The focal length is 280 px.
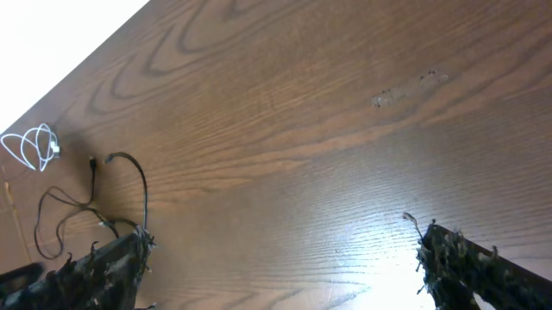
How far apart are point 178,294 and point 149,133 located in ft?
1.04

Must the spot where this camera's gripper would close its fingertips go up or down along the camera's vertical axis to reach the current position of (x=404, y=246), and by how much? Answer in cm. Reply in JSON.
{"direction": "down", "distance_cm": 7.9}

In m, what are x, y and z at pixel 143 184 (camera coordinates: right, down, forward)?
(-0.255, 0.061, 0.548)

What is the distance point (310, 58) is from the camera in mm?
364

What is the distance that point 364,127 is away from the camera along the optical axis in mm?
344

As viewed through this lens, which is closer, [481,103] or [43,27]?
[481,103]

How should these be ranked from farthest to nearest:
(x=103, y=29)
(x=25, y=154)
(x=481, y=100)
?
(x=25, y=154)
(x=103, y=29)
(x=481, y=100)

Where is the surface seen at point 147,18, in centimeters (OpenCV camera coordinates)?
(-21.9, -23.7, 48.6)

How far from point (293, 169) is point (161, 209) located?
0.957ft

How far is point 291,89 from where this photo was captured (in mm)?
381

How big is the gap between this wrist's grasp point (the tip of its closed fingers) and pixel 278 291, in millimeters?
387

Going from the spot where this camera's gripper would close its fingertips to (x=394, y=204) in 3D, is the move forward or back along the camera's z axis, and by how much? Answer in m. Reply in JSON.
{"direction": "forward", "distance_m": 0.245}

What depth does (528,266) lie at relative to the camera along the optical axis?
28.7 centimetres

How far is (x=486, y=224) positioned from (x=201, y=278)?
44.6cm

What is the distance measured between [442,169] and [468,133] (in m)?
0.05

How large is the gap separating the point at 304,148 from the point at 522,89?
23.7cm

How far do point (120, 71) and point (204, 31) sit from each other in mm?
216

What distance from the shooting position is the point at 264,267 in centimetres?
44.2

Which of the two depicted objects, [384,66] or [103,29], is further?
[103,29]

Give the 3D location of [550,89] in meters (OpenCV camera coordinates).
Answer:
(0.262, -0.060, 0.262)

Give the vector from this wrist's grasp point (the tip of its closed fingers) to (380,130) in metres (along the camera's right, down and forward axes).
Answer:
(0.129, -0.063, 0.241)

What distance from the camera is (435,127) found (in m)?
0.31

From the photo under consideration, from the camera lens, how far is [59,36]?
0.50 m

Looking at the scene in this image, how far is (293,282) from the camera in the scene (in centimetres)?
42.1

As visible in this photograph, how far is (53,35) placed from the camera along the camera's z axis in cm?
49.0

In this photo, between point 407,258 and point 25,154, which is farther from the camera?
point 25,154

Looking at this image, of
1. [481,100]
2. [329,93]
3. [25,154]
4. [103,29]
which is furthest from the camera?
[25,154]
